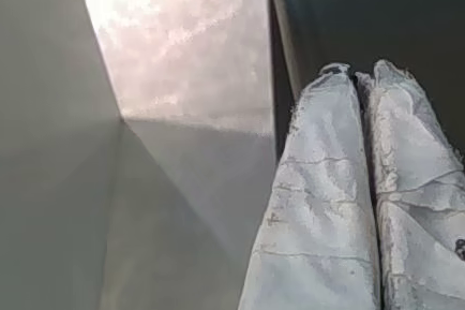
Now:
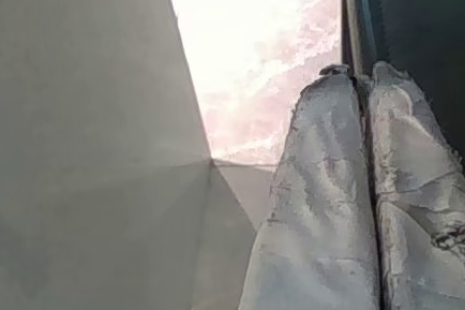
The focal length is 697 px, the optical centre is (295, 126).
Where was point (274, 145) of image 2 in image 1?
[182, 102]
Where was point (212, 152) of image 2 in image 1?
[122, 111]
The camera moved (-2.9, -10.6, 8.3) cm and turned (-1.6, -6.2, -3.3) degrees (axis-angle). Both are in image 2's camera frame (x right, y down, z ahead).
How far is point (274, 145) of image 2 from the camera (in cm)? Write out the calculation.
Match in image 1: (182, 102)
Lens distortion: small
With the camera's turn undone = (182, 102) rotated by (1.6, 6.2, 3.3) degrees = (260, 79)
Shift in y = 79 − 145 = -66 px
Pixels from centre = 79 − 126 = -47 px
Depth = (focal length × move down − pixels from centre × move ahead) / shift = (697 × (-10.6) − (-47) × 8.3) / (-66) = (-7388.2 − (-390.1)) / (-66) = -6998.1 / (-66) = 106.0 cm
